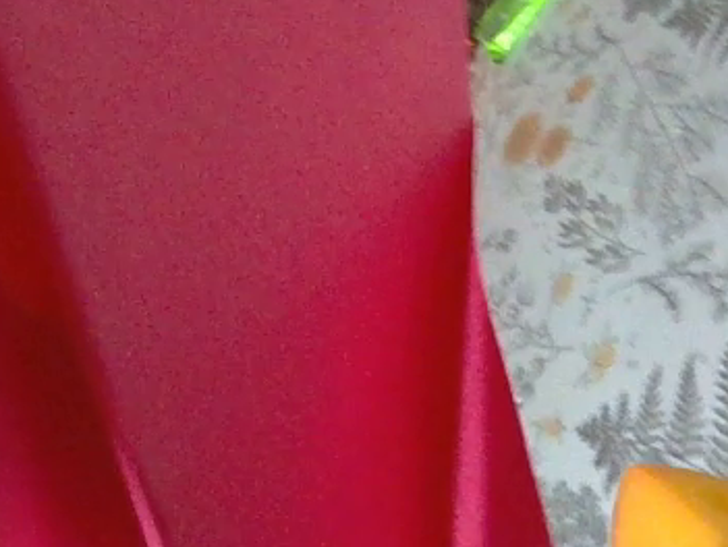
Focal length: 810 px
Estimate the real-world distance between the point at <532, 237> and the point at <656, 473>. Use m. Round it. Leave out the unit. 0.41
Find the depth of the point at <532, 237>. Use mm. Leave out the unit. 492
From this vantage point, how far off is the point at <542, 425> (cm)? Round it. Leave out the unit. 42
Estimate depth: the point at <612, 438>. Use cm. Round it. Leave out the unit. 38
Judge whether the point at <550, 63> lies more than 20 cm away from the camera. yes
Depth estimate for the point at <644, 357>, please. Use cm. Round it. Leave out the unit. 38
